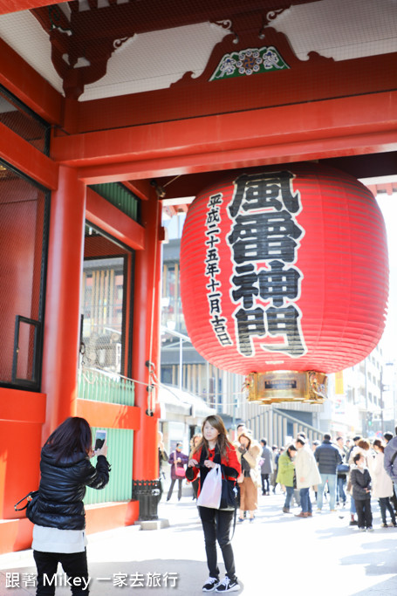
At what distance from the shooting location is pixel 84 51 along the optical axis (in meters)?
7.28

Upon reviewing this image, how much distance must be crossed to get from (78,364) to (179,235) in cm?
2529

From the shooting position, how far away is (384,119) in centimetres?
608

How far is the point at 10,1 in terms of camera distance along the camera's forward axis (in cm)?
343

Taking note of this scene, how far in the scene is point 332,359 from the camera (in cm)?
622

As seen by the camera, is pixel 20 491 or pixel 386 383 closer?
pixel 20 491

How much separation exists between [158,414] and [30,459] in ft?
10.5

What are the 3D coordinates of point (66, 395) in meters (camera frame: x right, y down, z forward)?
(-1.47, 1.09, 6.79)

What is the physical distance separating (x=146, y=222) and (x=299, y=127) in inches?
160

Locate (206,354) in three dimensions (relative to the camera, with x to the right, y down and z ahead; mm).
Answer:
(86, 623, 6684)

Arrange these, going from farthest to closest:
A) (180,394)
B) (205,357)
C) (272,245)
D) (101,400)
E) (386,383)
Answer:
(386,383), (180,394), (101,400), (205,357), (272,245)

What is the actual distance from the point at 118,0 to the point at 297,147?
255 centimetres

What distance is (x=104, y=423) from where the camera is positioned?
8305 millimetres

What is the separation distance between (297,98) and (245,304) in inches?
92.6

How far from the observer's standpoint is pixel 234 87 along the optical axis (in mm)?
6758

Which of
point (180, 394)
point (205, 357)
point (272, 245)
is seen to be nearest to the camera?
point (272, 245)

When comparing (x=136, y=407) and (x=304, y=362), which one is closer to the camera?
(x=304, y=362)

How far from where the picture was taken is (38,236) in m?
7.12

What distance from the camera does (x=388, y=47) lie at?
6328mm

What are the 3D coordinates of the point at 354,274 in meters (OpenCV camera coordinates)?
(1.52, -0.23, 5.94)

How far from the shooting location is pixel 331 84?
6.40 m

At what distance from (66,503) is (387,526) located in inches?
298

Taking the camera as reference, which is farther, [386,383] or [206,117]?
[386,383]
